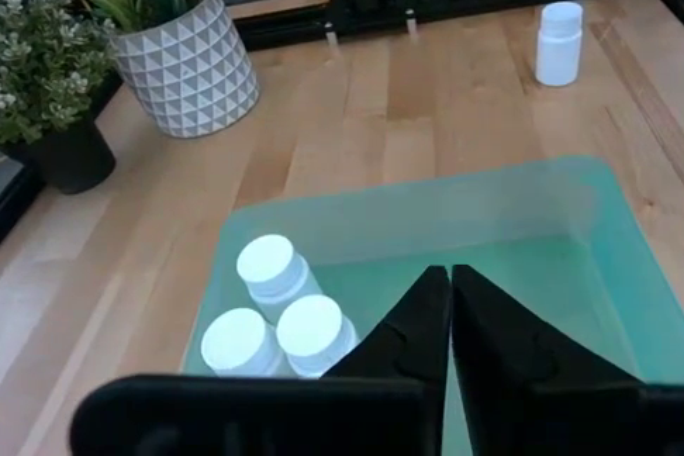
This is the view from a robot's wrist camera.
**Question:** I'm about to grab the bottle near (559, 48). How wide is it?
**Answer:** 4.0 centimeters

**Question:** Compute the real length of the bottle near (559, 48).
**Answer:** 7.7 centimeters

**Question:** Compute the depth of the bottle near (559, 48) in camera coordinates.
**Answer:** 43.9 centimeters

